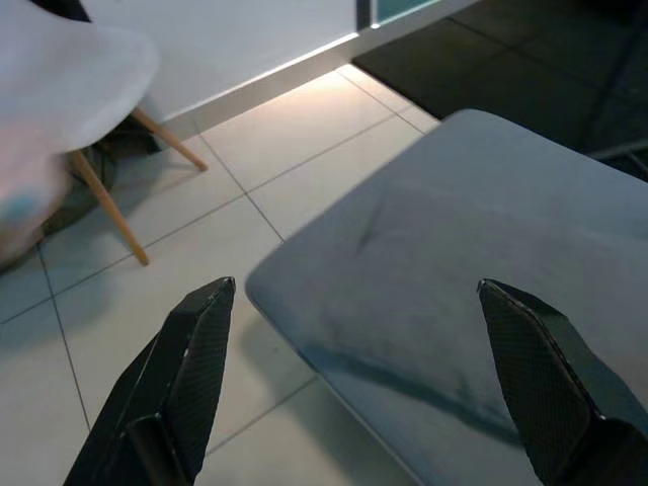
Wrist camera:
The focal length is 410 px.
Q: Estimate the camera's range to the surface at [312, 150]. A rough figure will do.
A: 118 cm.
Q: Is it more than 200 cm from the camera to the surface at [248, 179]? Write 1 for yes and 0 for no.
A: 0
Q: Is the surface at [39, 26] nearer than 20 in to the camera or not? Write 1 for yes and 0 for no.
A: 0
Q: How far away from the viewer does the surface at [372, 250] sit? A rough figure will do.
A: 53 cm from the camera.
